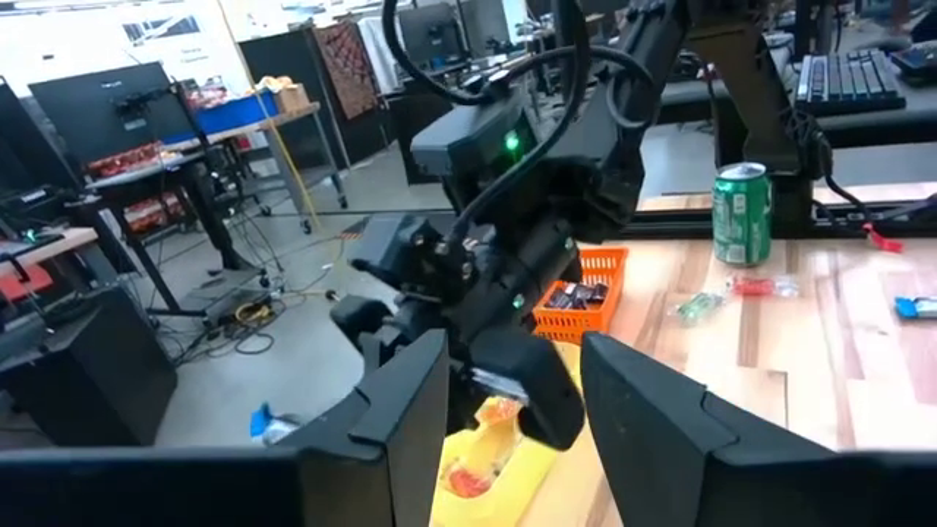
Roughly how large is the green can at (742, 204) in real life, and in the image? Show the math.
Physical size ~ 12.8 cm
Endpoints: (742, 163), (742, 265)
Apparent size = 265 - 163 = 102 px
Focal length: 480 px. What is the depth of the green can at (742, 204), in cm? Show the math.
Distance = focal length * physical size / apparent size = 480 * 12.8 / 102 = 60.2 cm
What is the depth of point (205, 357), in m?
2.663
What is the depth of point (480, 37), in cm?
465.9
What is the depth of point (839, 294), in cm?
51.3
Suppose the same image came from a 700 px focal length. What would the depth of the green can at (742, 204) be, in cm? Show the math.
Distance = focal length * physical size / apparent size = 700 * 12.8 / 102 = 87.8 cm
